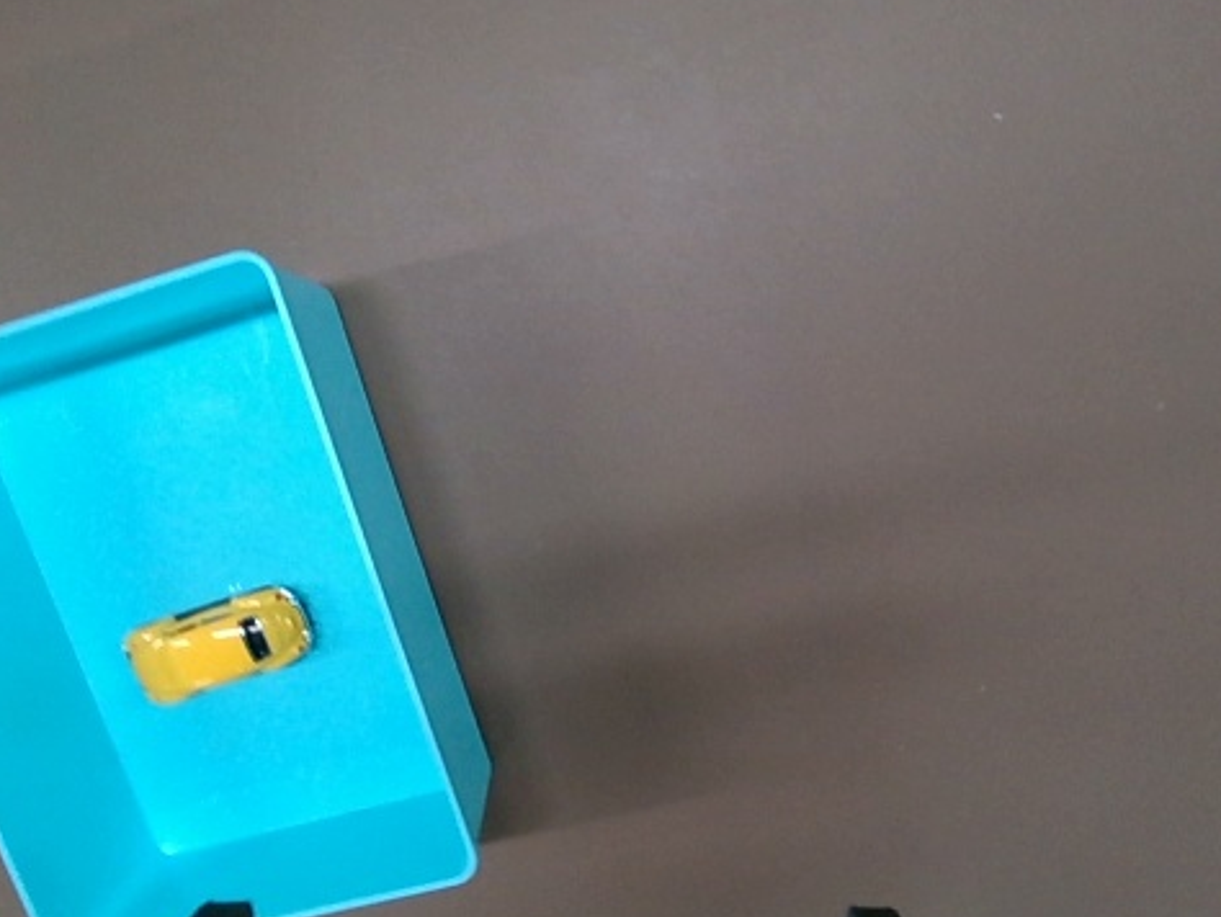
> Measure the width of the car from the image.
That'd be about 4.4 centimetres.
> How far does the car lie from the point of view of this shot?
Roughly 54.5 centimetres from the viewpoint.
> How long is the car, measured along its longest visible side?
It's 10.1 centimetres long.
> Where along the depth axis is the bin, counting from the camera?
Approximately 50.3 centimetres.
